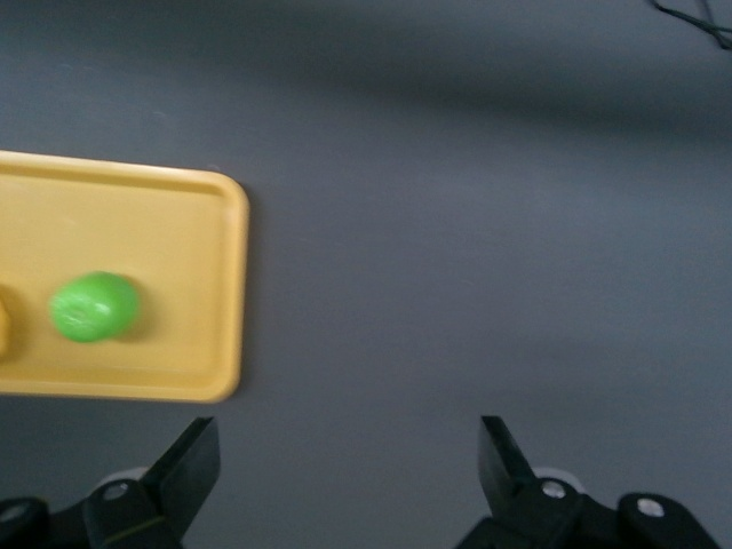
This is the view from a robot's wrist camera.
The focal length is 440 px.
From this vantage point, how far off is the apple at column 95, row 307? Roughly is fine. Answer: 45 cm
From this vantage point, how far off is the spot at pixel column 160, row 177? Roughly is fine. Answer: 47 cm
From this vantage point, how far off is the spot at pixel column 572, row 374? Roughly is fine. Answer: 60 cm
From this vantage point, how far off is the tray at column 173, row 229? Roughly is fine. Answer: 51 cm
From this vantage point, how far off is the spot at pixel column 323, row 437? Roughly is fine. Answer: 57 cm
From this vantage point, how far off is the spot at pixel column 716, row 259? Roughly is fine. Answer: 60 cm
